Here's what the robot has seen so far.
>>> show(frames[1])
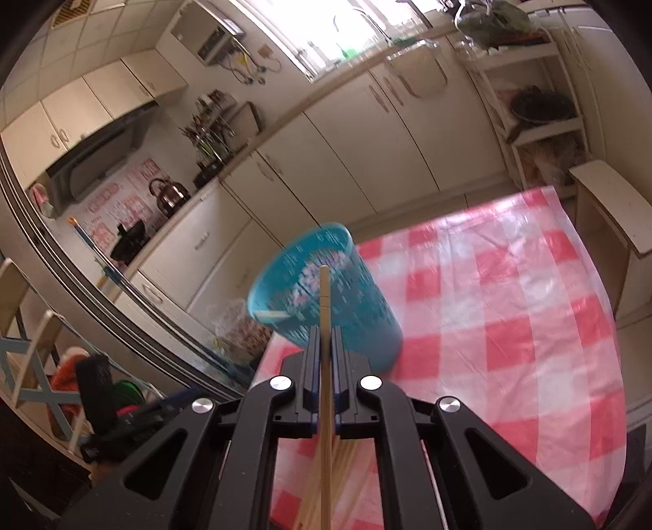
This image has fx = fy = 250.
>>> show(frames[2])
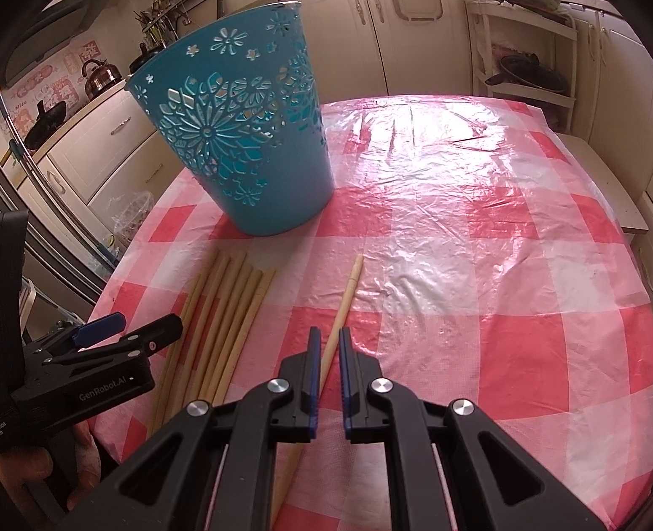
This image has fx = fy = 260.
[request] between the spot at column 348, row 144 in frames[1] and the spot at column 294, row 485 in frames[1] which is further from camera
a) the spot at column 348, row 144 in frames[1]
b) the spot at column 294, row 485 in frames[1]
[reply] a
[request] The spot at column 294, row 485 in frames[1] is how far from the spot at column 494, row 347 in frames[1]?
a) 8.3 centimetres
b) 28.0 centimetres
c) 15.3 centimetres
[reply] b
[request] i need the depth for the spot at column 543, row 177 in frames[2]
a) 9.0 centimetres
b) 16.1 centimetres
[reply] b
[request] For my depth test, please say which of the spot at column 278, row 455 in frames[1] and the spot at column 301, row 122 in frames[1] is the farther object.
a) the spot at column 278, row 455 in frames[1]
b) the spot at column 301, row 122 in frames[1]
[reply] b
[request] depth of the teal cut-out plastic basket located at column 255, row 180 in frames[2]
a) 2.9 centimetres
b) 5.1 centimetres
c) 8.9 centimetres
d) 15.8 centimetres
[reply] d
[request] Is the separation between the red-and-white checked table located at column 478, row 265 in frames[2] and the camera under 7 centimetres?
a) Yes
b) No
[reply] b
